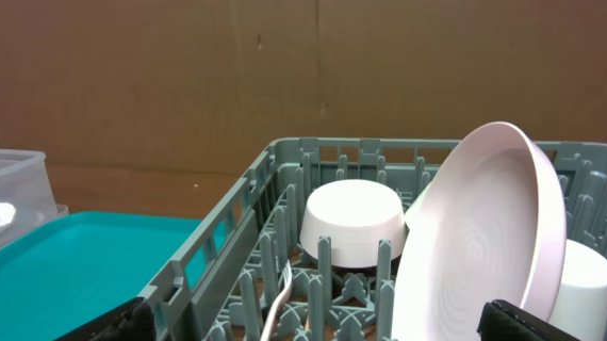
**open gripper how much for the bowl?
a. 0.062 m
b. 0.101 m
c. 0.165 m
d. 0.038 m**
b

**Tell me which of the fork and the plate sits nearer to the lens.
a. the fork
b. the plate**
b

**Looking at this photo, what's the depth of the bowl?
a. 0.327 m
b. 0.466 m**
a

